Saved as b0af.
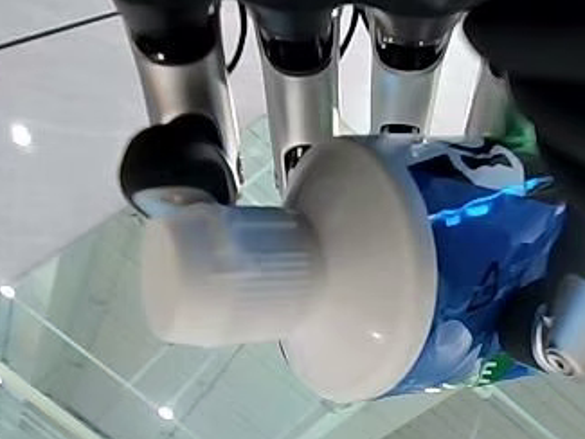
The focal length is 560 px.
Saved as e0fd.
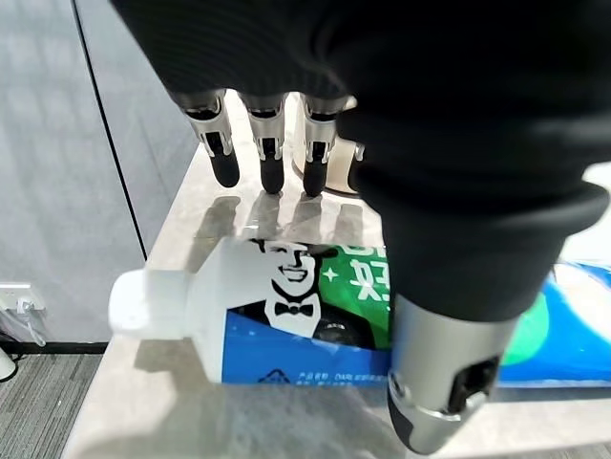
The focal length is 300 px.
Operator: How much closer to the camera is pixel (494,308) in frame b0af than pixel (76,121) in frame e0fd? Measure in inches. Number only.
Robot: 14.6
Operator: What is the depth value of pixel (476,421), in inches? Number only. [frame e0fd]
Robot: 5.0
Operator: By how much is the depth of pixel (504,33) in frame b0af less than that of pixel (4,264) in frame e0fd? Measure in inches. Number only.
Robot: 22.7
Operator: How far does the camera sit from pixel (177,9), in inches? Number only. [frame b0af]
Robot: 4.4
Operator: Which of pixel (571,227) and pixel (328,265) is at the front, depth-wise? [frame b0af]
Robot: pixel (571,227)
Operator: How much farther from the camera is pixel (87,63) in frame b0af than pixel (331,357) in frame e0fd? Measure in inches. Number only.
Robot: 21.2
